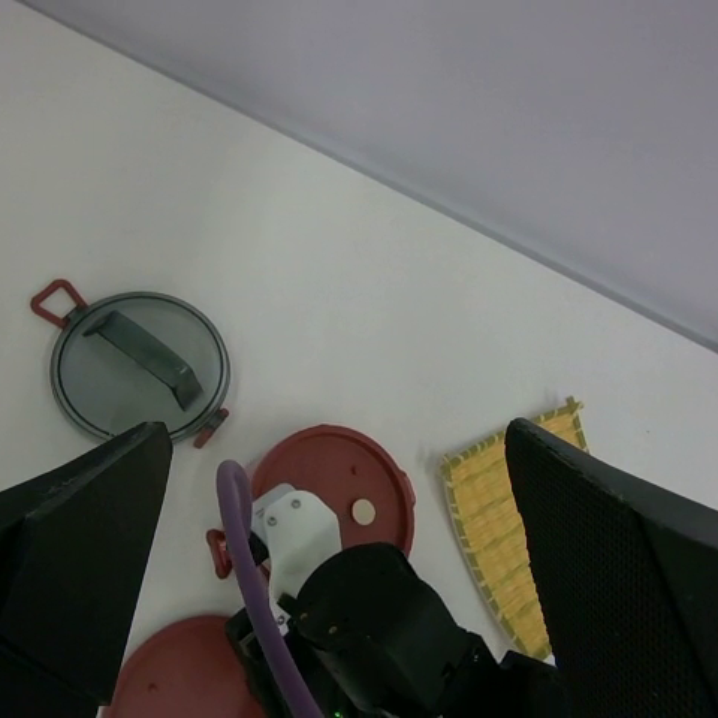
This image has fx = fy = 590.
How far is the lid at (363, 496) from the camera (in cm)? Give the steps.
Physical size ≈ 13.5 cm
Edge pixels: (276, 445), (413, 525)
Size in pixels = √((413 − 276)² + (525 − 445)²) = 159 px
Depth = focal length × physical size / size in pixels = 590 × 13.5 / 159 = 50.1 cm
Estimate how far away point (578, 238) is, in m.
0.73
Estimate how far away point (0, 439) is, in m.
0.45
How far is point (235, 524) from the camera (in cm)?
34.1
